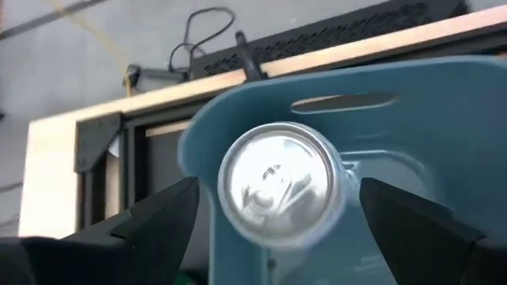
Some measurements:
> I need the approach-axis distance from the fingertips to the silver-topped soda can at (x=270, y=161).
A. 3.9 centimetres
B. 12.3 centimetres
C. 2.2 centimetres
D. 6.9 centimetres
C.
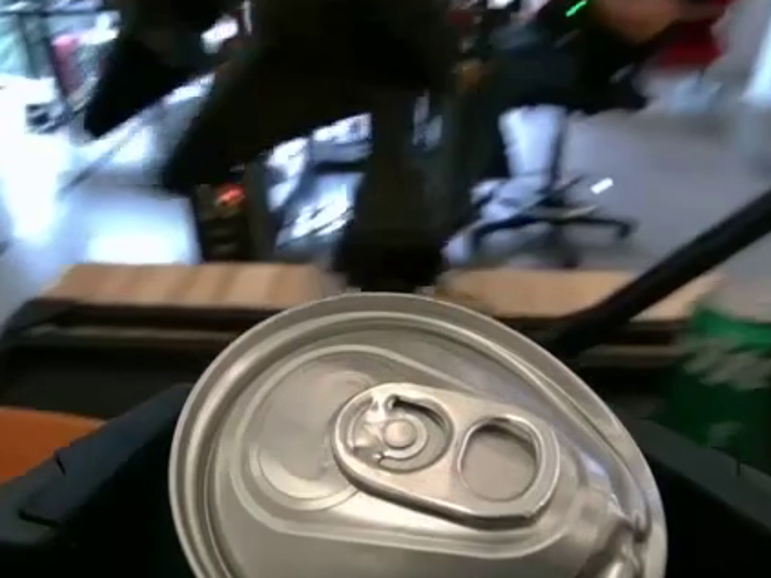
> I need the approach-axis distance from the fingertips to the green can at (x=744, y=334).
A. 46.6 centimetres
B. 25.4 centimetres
B.
